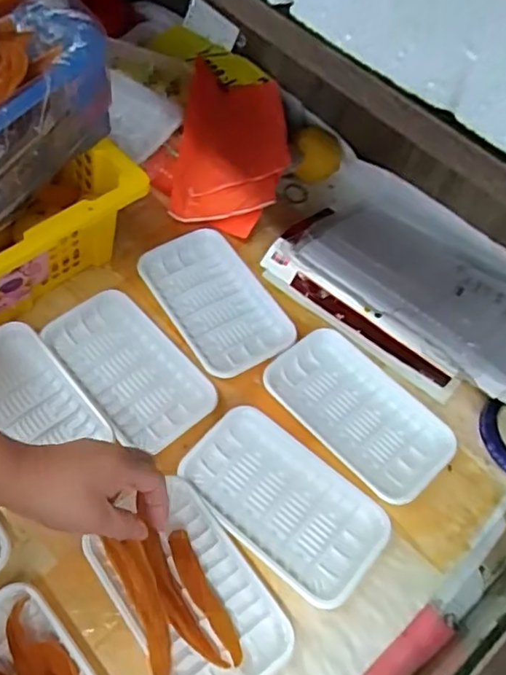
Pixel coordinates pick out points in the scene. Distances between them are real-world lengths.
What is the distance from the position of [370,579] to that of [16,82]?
0.531 metres

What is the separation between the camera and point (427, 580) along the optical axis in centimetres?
51.1

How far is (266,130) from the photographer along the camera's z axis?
67.6 cm

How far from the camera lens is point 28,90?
0.487 meters

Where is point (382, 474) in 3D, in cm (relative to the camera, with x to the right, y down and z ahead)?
(11.7, 13.1, 55.6)

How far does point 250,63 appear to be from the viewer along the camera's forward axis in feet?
2.387

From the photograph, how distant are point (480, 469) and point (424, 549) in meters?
0.104

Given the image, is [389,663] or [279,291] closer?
[389,663]

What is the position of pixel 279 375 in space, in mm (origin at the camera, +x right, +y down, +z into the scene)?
(24, 40, 591)

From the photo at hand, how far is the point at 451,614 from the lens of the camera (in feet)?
1.653

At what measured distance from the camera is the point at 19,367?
563 mm

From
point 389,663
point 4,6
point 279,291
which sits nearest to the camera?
point 389,663

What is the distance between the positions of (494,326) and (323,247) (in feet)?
0.600

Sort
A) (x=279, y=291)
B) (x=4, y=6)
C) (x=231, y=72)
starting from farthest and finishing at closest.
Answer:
(x=231, y=72) → (x=279, y=291) → (x=4, y=6)

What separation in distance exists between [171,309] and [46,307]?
141 millimetres

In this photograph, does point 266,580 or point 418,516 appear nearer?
point 266,580

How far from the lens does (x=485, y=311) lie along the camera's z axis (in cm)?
61.5

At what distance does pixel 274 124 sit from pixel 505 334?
1.069 feet

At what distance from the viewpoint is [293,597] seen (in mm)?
481

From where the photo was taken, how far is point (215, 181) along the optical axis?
0.691 metres

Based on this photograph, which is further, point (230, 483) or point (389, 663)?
point (230, 483)

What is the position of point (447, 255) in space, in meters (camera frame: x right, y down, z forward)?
(0.204, -0.085, 0.679)

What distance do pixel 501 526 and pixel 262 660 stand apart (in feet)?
0.829
